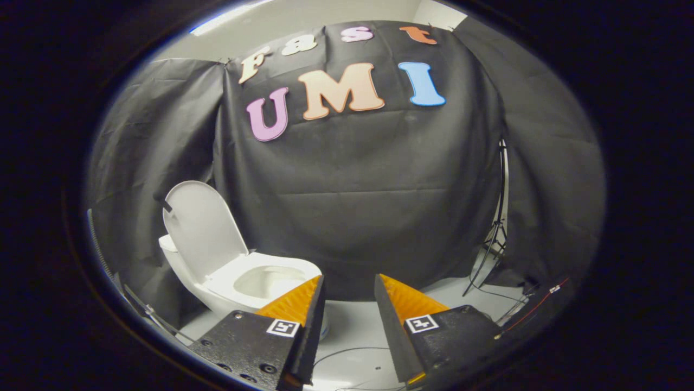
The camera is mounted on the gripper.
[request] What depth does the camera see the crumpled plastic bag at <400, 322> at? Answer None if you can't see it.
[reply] None
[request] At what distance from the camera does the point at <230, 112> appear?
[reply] 29.7 in
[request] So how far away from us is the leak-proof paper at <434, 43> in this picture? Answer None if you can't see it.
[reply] None
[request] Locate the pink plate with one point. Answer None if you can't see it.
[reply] None
